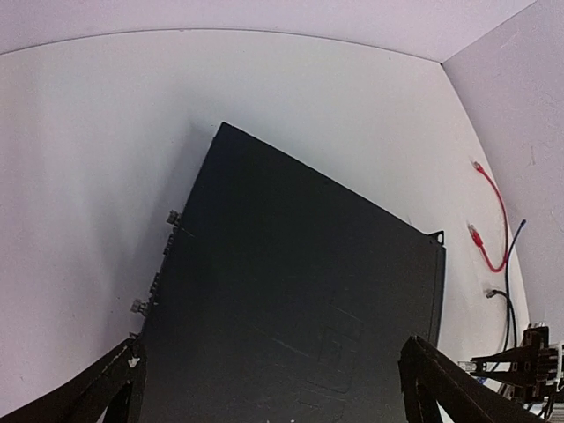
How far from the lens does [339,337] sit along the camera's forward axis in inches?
8.70

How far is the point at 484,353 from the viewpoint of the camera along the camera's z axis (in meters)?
0.391

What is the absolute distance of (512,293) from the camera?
497mm

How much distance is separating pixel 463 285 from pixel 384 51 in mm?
428

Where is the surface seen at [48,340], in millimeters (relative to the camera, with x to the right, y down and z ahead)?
(-162, 96, 159)

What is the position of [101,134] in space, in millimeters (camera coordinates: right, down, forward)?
(-144, -61, 219)

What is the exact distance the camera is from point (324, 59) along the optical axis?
0.379 meters

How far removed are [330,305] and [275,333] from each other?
0.052 m

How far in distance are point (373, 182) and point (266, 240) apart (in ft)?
0.630

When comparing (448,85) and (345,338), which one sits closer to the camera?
(345,338)

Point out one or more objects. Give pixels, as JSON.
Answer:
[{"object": "red patch cable", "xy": [477, 236]}]

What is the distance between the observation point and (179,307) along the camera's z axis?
0.571ft

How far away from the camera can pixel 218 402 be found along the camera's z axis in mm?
166

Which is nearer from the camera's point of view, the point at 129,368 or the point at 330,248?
the point at 129,368

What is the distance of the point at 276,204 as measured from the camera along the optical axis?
227 millimetres

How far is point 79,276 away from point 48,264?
2.7cm

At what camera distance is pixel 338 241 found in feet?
0.803

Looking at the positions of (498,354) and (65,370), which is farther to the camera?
(498,354)
